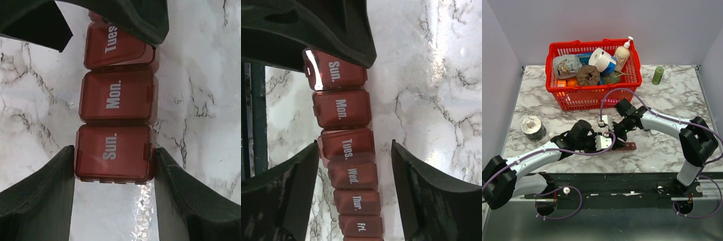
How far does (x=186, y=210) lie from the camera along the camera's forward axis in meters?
0.074

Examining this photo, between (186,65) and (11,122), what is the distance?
0.470 ft

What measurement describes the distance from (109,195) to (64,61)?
10.6 centimetres

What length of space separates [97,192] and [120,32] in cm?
12.5

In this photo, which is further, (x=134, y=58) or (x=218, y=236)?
(x=134, y=58)

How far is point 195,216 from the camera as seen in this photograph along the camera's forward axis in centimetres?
6.5

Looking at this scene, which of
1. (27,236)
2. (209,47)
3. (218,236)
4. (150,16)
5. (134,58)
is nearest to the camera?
(218,236)

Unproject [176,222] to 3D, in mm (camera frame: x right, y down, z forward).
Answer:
(17, 30, 84)

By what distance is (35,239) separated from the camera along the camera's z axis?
0.275 ft

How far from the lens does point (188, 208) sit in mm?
75

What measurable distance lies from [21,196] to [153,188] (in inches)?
5.32

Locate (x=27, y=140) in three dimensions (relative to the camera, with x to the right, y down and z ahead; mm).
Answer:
(-73, 15, 231)

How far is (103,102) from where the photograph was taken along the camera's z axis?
143 millimetres

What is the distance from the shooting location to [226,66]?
190mm

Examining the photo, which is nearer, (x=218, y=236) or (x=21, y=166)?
(x=218, y=236)

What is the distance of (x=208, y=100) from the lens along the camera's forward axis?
194mm

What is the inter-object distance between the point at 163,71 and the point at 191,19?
40mm

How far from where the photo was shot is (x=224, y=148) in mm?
193

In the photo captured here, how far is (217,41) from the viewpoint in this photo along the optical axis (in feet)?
0.623

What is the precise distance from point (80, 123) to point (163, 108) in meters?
0.063

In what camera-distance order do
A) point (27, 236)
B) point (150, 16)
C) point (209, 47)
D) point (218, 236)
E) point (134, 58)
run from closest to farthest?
point (218, 236) → point (27, 236) → point (150, 16) → point (134, 58) → point (209, 47)

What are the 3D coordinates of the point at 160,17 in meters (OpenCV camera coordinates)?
(0.017, -0.044, 0.121)

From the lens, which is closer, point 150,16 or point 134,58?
point 150,16
